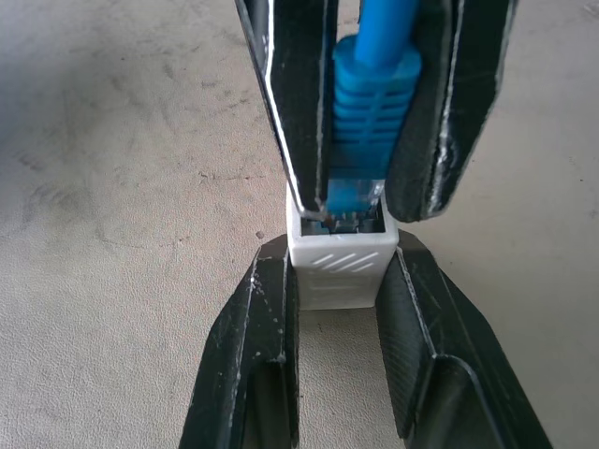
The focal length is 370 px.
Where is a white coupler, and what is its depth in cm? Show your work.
Location: (341, 264)
Opposite edges: (288, 246), (397, 244)
Apparent size = sqrt((397 - 288)**2 + (246 - 244)**2) = 109 px
Actual size ~ 2.3 cm
Depth = focal length * actual size / apparent size = 370 * 2.3 / 109 = 7.8 cm
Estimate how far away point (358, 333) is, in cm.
8.7
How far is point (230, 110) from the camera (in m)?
0.130
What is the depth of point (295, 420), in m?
0.072
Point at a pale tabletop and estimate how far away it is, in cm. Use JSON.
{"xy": [123, 186], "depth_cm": 11.7}
